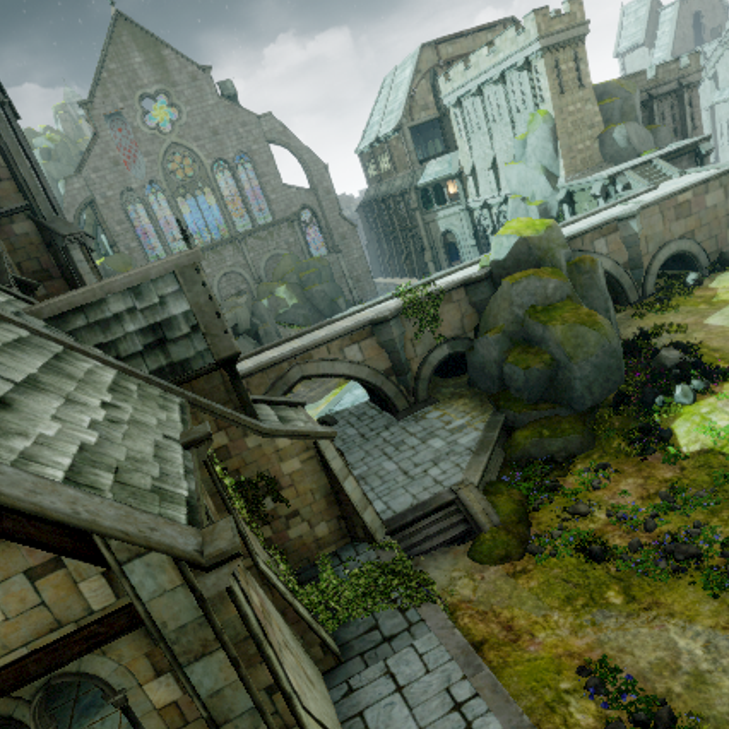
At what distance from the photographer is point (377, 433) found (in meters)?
25.6

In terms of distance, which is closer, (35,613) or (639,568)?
(35,613)

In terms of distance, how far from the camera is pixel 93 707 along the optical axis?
8633mm

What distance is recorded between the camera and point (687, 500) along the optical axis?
16092 mm

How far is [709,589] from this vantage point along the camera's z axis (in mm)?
12783

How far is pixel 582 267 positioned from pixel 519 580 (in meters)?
15.3

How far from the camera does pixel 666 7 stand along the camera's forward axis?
73.9 meters

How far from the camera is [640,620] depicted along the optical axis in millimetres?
12771

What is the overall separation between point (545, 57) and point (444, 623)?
125ft

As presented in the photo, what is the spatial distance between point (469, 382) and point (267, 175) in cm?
3683

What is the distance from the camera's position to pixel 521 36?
128 ft

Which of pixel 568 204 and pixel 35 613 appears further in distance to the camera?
pixel 568 204

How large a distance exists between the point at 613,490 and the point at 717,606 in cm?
549

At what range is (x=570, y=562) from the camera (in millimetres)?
15324

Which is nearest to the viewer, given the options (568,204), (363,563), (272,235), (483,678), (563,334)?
(483,678)

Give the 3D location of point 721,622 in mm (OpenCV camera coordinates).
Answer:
(8128, 5883, 12058)

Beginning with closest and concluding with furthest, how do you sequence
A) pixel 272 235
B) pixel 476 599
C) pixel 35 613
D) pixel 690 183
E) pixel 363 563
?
pixel 35 613 → pixel 476 599 → pixel 363 563 → pixel 690 183 → pixel 272 235

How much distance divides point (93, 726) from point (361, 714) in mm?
5654

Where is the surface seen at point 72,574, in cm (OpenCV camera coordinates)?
(-337, 243, 615)

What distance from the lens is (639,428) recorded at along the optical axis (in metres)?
19.0

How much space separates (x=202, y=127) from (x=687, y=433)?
4933 centimetres

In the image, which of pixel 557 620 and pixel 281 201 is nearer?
pixel 557 620

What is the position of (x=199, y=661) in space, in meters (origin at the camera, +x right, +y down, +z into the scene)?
(-2.07, 3.73, 6.59)
